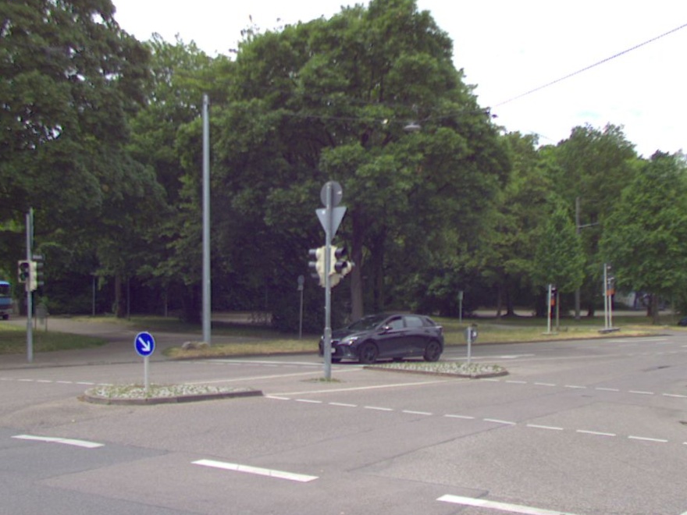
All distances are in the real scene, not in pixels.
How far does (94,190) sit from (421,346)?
11820mm

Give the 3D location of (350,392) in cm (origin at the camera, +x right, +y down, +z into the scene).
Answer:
(13, 259, 1531)

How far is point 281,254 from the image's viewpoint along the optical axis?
42744mm

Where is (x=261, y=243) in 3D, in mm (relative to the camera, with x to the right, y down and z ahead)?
(-4383, -737, 41126)

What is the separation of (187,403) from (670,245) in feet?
151

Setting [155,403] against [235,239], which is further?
[235,239]

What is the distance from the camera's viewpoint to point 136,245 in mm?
45105

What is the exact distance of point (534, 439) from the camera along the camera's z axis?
10.1m

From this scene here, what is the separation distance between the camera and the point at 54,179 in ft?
80.8

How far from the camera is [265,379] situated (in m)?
17.5

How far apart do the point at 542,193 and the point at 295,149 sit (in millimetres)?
24608

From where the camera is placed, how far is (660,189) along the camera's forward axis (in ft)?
176

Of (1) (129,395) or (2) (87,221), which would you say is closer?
(1) (129,395)

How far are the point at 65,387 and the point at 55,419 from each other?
4637 millimetres

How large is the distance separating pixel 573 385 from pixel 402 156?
40.1 feet

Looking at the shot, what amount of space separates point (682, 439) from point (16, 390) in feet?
38.4

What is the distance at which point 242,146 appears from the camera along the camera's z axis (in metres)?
29.4

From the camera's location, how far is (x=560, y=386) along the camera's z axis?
58.5 feet

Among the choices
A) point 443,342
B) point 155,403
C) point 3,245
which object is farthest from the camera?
point 3,245

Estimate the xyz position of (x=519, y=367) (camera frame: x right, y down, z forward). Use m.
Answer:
(4.93, 3.06, 22.44)

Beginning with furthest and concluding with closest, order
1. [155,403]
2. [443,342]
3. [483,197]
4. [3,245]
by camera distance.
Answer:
[3,245], [483,197], [443,342], [155,403]

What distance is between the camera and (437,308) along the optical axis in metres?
60.1

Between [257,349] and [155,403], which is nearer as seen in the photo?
[155,403]
